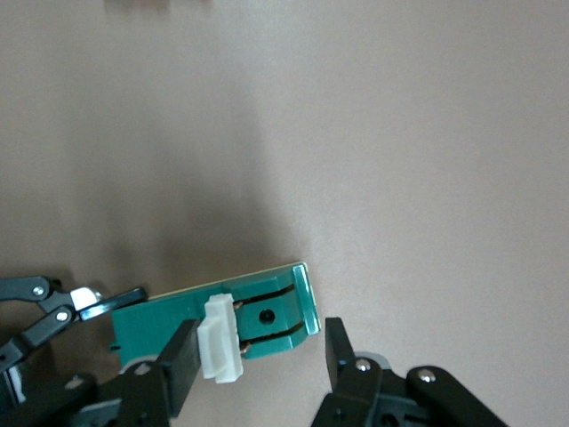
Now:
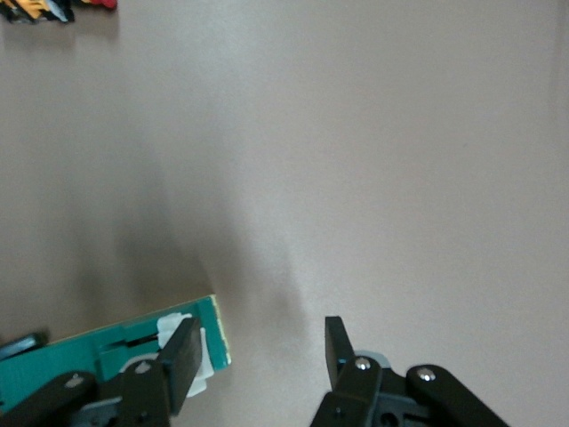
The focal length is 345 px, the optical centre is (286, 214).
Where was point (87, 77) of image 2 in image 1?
[181, 39]
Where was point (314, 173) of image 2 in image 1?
[406, 144]
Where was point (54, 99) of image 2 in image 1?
[150, 61]
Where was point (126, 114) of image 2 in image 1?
[219, 77]
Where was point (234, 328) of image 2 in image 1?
[321, 295]
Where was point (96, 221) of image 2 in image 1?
[190, 184]
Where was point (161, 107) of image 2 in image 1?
[253, 70]
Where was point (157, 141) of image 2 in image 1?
[249, 106]
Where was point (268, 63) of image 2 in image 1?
[363, 25]
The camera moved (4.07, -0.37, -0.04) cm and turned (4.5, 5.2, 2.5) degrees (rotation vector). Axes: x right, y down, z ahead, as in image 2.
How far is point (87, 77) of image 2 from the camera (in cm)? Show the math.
Same point in image 1: (181, 39)
Lens distortion: small
Without the rotation = (181, 39) rotated by (-4.5, -5.2, -2.5) degrees = (143, 72)
Disparity in x = 143 - 87 = 56 px
Pixels from centre = 143 - 286 = -143 px
Depth = (focal length * move right - pixels from centre * move ahead) / disparity = (345 * 4.07 - (-143) * (-0.04)) / 56 = (1404.15 - 5.72) / 56 = 1398.43 / 56 = 25.0 cm
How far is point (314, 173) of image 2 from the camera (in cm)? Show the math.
Same point in image 1: (406, 144)
Lens distortion: small
Without the rotation = (406, 144) rotated by (-4.5, -5.2, -2.5) degrees = (368, 169)
Disparity in x = 368 - 314 = 54 px
Pixels from centre = 368 - 286 = 82 px
Depth = (focal length * move right - pixels from centre * move ahead) / disparity = (345 * 4.07 - 82 * (-0.04)) / 54 = (1404.15 - (-3.28)) / 54 = 1407.43 / 54 = 26.1 cm
